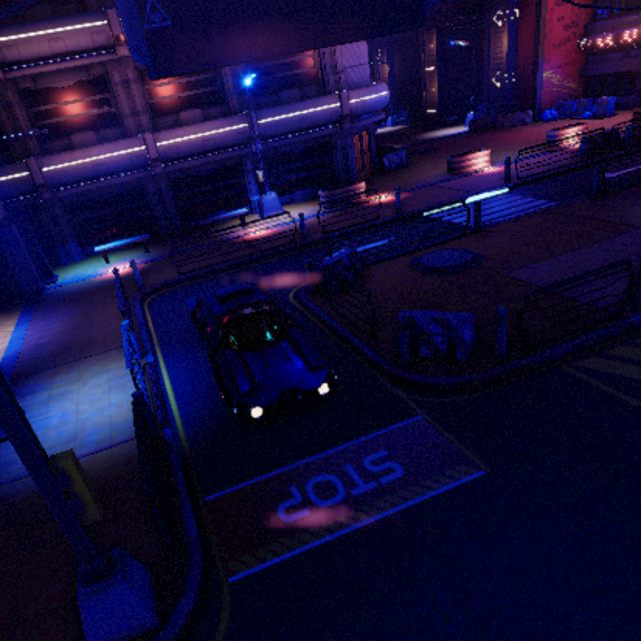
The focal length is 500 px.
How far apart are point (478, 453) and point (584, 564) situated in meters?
2.30

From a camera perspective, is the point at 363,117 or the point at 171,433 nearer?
the point at 171,433

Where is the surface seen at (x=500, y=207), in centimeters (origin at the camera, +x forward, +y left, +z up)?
(2098, -715, 436)

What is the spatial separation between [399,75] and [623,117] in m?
25.1

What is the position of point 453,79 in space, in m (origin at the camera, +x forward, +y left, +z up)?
(46.38, -11.34, 20.28)

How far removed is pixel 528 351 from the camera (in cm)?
1019

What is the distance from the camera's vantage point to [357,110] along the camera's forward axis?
2690cm

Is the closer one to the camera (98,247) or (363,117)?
(98,247)

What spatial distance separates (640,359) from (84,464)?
35.1ft

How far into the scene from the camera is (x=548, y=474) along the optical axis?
7.30 m

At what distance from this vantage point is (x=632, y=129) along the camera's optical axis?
2596 cm

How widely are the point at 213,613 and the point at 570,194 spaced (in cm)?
2058

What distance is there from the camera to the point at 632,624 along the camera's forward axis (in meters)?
5.12

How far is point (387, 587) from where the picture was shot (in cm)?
591

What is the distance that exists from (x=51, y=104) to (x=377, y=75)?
40989 mm

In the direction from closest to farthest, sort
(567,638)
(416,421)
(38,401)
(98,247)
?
(567,638) → (416,421) → (38,401) → (98,247)

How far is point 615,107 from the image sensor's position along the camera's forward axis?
37.7 m

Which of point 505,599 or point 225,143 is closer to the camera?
point 505,599

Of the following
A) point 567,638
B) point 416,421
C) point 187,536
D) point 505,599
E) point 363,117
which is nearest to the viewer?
point 567,638

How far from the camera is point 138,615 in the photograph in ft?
18.0

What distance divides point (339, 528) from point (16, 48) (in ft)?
75.1

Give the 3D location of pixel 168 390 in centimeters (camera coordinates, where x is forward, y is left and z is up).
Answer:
(1144, 360, -169)

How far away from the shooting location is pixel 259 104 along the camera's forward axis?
84.7 feet
